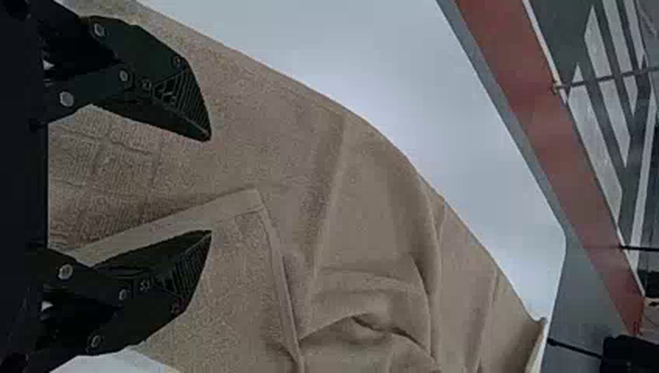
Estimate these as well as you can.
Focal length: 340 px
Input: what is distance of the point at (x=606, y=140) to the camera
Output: About 397.8 cm
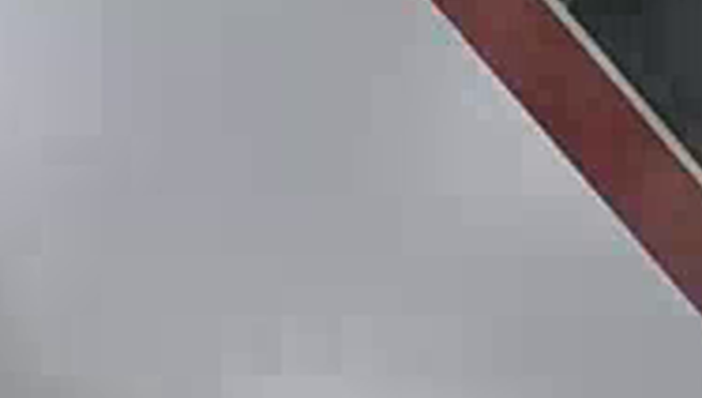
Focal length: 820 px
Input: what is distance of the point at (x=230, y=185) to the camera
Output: About 33.7 cm
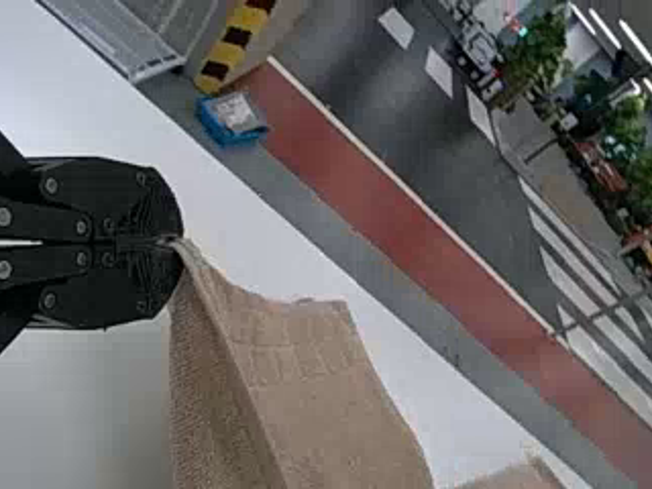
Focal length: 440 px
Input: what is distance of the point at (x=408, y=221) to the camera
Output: About 276.2 cm
